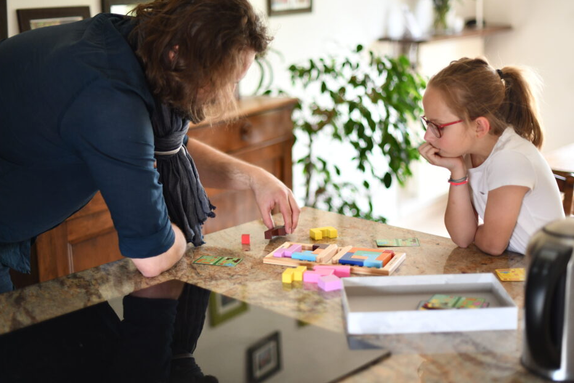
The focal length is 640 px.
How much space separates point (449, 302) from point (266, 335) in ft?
1.13

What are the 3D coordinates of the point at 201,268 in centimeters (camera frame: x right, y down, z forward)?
(-20, 18, 150)

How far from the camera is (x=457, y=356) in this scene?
1065mm

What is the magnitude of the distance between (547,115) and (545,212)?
3.70m

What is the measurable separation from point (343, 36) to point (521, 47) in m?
1.78

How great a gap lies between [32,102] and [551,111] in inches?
175

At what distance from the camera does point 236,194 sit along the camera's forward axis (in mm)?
3024

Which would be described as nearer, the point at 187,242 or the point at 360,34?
the point at 187,242

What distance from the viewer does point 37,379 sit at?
106 cm

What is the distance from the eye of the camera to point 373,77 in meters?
4.18

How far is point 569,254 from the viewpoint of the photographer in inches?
37.1

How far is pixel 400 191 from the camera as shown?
481 centimetres

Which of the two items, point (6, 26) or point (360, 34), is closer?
point (6, 26)

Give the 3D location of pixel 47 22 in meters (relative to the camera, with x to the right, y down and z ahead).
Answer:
(-0.96, -0.68, 2.60)

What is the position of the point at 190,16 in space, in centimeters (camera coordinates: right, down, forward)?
(-20, -36, 133)

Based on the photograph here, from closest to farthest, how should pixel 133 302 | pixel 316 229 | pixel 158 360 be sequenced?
1. pixel 158 360
2. pixel 133 302
3. pixel 316 229

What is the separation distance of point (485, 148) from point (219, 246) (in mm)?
773

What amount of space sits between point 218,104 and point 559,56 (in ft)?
13.4

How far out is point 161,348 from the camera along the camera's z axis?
1.16 m

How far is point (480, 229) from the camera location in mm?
1576

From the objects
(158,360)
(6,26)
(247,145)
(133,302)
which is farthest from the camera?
(247,145)

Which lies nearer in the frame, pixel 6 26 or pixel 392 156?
pixel 6 26

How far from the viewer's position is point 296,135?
12.4 ft
